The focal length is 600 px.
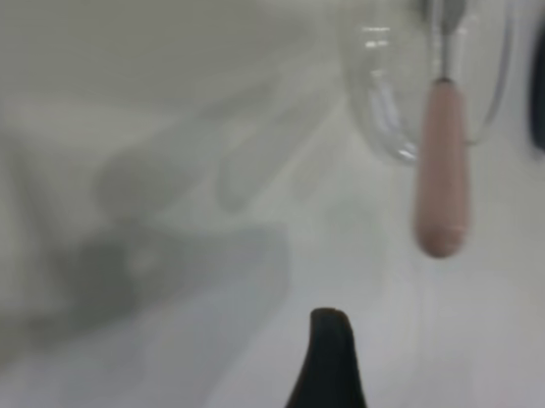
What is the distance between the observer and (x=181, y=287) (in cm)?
14.5

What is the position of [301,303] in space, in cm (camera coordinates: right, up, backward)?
(0.9, -3.2, -19.0)

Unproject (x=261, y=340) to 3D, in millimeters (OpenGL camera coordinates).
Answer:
(-3, -40, -175)

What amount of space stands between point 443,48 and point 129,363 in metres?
0.18

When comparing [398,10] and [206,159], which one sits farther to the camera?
[398,10]

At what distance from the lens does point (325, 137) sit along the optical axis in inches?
7.40

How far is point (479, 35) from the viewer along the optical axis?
0.28 m

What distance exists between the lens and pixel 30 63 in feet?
0.35

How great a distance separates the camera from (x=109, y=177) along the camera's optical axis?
12.3 cm

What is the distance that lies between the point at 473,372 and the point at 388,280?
148 mm

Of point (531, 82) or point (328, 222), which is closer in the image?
point (328, 222)

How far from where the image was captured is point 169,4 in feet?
0.43

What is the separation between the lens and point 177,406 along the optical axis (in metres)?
0.15

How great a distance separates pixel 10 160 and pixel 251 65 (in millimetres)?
70

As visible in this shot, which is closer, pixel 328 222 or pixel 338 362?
pixel 338 362

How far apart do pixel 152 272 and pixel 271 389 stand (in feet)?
0.22

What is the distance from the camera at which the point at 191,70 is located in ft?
0.45

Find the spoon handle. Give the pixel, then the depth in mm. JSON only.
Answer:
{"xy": [441, 170], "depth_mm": 140}
